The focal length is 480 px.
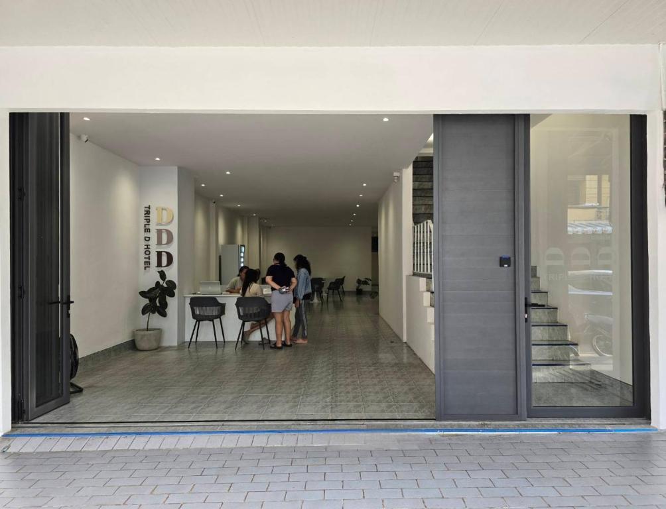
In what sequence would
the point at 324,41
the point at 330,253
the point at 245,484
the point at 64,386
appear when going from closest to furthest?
the point at 245,484
the point at 324,41
the point at 64,386
the point at 330,253

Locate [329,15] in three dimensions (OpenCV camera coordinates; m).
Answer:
(-0.03, -1.74, 3.46)

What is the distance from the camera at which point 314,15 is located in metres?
3.46

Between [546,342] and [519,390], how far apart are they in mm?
506

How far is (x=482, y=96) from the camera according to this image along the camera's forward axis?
4023 mm

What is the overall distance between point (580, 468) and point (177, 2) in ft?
14.0

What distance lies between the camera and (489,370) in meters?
4.18

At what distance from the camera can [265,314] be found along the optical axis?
8062 mm

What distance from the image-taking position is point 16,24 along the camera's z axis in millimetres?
3553

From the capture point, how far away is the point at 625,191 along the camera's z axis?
4.30 m

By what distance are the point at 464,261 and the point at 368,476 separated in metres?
1.99

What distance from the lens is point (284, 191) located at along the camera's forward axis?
37.7 ft

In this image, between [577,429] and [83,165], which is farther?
[83,165]

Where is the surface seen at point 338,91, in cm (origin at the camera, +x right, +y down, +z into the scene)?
(5, -138, 402)

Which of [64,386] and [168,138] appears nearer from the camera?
[64,386]

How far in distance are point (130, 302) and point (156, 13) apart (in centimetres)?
553

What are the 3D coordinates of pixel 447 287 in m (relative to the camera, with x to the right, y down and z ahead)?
(1.02, 0.29, 4.25)

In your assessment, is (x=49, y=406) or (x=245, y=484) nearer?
(x=245, y=484)

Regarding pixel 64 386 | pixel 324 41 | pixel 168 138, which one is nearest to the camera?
pixel 324 41

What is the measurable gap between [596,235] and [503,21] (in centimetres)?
206

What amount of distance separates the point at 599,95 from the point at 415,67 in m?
1.58

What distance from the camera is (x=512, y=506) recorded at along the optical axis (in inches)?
112

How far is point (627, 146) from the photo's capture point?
4.32m
